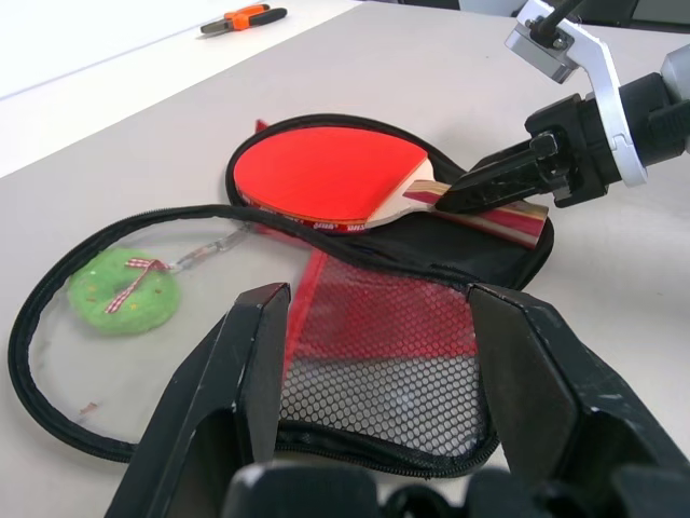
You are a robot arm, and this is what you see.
- How far off is the spot at pixel (x=250, y=150) from whoever took this picture (cm)? Answer in a sentence.
- In this image, the depth of the spot at pixel (x=250, y=150) is roughly 36.6 centimeters.
- Say how much deeper the spot at pixel (x=473, y=189) sits than the spot at pixel (x=419, y=343). Use cm. Answer in a sentence.
- The distance from the camera to the spot at pixel (x=473, y=189) minus the distance to the spot at pixel (x=419, y=343) comes out to 5.1 centimeters.
- In this picture, how far from the camera is the spot at pixel (x=361, y=136) (cm)? Answer in a sentence.
- In this image, the depth of the spot at pixel (x=361, y=136) is roughly 37.5 centimeters.
- How much further from the camera does the spot at pixel (x=143, y=325) appear to be than the spot at pixel (x=361, y=425) (cm)? Answer in a sentence.
- The difference in camera distance, the spot at pixel (x=143, y=325) minus the spot at pixel (x=361, y=425), is 5.3 centimeters.
- Tell me the distance from the viewpoint to the spot at pixel (x=229, y=240). Use cm. Answer in a sentence.
- Seen from the camera, the spot at pixel (x=229, y=240) lies at a depth of 30.4 centimeters.
